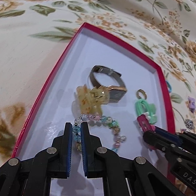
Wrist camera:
- Please tell me the depth of point (x=124, y=42) as seen from the camera.
- Around 27.0 cm.
- What's the camera depth reading for point (x=67, y=136)?
- Around 9.4 cm.
- Which one is more in the foreground, point (x=99, y=163) or point (x=30, y=47)?
- Point (x=99, y=163).
- Say which is more distant from the camera: point (x=23, y=105) or point (x=40, y=57).
- Point (x=40, y=57).
- how far away is point (x=178, y=126) from the camera in this shot
- Around 25.4 cm.
- What's the distance between point (x=40, y=57) and point (x=23, y=105)?
- Around 8.9 cm.
